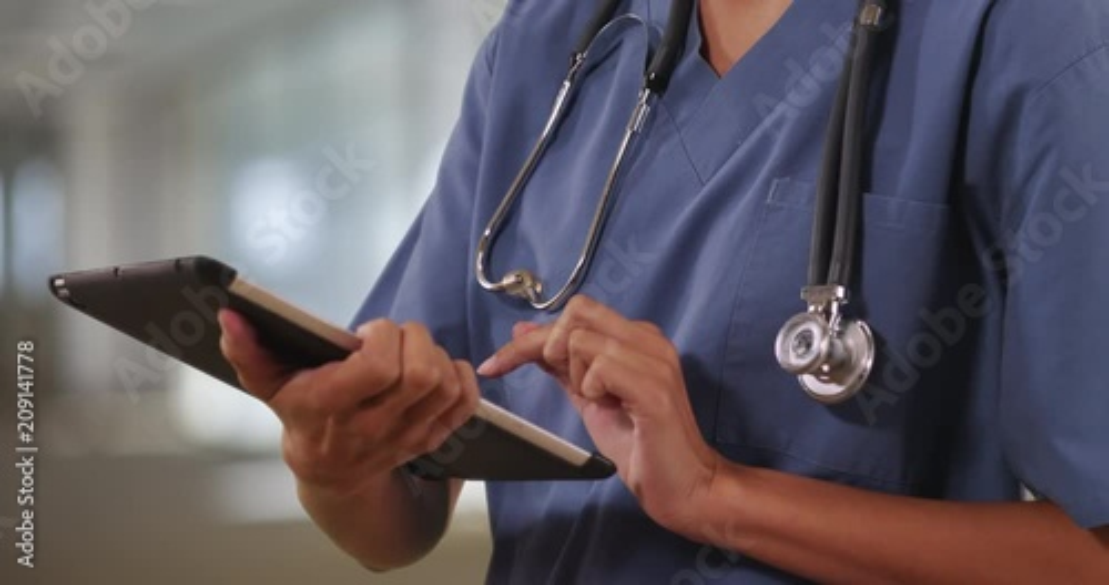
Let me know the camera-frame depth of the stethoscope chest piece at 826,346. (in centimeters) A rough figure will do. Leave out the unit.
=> 115
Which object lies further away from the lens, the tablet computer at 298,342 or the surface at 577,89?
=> surface at 577,89
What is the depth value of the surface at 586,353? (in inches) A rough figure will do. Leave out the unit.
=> 47
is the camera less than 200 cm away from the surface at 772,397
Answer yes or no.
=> Yes
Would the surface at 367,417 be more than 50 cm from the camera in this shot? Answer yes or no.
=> Yes
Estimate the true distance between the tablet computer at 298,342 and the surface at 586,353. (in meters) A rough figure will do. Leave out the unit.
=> 0.17
